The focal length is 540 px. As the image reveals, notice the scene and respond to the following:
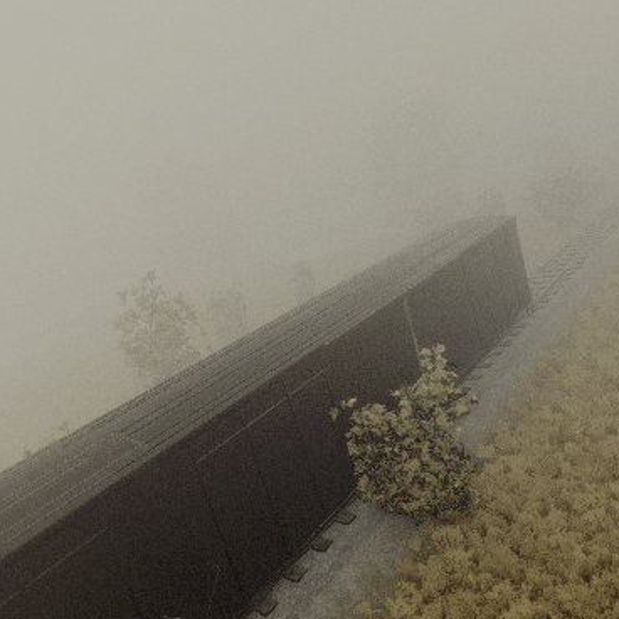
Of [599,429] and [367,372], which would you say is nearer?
[367,372]

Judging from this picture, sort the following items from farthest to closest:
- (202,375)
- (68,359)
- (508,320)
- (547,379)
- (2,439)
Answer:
(68,359)
(2,439)
(508,320)
(547,379)
(202,375)

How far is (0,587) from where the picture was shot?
713cm

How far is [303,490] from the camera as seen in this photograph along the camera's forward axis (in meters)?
11.8

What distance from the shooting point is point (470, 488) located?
43.9 ft

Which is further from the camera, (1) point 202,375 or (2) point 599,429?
(2) point 599,429

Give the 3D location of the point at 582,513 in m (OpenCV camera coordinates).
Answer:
(6.26, 4.72, 12.82)

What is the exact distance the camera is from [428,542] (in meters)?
13.0

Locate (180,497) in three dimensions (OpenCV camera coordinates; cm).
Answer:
(-230, 331, 939)

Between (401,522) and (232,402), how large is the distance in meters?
5.99

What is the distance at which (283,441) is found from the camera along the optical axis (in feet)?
37.4

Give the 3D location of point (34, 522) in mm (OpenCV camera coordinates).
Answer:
(-4087, 3149, 7752)

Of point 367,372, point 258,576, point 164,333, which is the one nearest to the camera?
point 258,576

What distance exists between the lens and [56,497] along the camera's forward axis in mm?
8250

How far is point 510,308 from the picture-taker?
828 inches

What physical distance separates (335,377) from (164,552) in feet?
18.0

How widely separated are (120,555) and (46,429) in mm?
24086
